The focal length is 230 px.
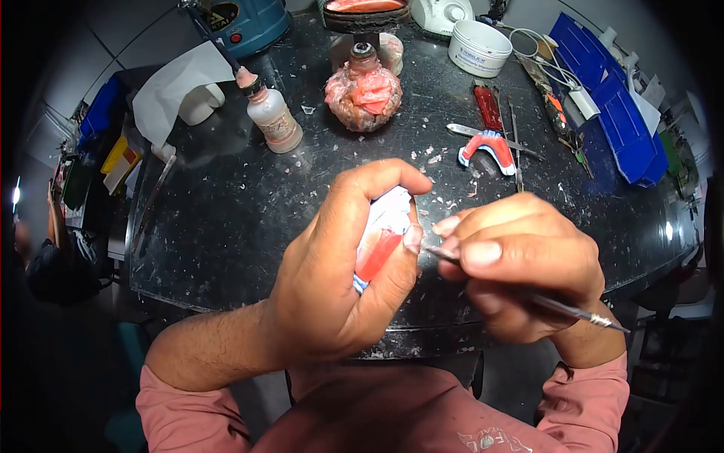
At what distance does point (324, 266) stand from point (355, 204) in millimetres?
29

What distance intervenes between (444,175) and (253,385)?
1190 mm

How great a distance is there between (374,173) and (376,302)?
0.060 meters

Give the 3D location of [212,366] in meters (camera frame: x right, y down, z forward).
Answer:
(-0.134, 0.118, 0.140)

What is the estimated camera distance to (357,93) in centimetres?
18.1

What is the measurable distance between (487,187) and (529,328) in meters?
0.186

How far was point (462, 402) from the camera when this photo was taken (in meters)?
0.219

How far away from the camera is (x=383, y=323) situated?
0.366 ft

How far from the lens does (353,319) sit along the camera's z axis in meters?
0.111

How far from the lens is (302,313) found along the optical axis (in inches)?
3.98

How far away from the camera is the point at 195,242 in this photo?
22.9 cm

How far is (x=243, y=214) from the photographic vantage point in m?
0.235

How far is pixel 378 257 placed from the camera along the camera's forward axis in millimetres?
107

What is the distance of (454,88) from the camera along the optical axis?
26.2cm

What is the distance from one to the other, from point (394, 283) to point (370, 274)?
1.2cm

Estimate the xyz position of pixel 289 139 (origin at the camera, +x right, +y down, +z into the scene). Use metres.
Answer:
(-0.088, -0.100, 0.235)

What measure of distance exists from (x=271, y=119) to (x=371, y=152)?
0.112 m

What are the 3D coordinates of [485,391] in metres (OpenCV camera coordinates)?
(0.597, 0.825, 0.858)
